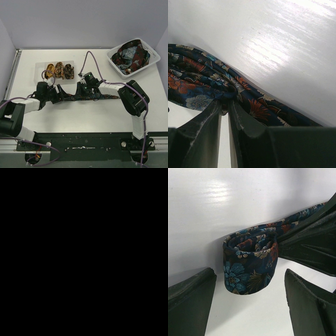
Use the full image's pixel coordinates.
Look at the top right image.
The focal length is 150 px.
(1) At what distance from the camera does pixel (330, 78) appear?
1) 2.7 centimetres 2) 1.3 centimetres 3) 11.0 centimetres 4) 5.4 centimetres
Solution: 3
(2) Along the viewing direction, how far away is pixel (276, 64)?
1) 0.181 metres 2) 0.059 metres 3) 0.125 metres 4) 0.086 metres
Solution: 3
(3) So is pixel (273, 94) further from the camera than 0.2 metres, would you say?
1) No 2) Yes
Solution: 1
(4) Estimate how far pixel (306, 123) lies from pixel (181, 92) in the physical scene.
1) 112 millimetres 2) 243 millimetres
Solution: 1
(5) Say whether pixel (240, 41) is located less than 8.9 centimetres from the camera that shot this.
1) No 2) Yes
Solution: 1
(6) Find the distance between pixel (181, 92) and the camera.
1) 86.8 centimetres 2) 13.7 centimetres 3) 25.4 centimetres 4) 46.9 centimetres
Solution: 2
